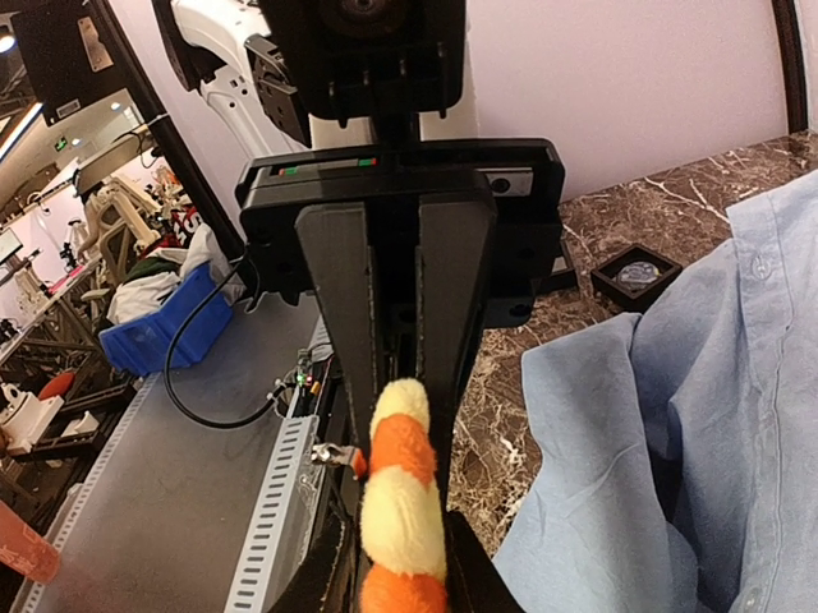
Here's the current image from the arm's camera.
For the fingers to line up with the garment at (703, 382), the hand should shift 15.1 centimetres to the right.
The approach-axis offset between the TCP and the garment at (703, 382) is 8.4 centimetres.
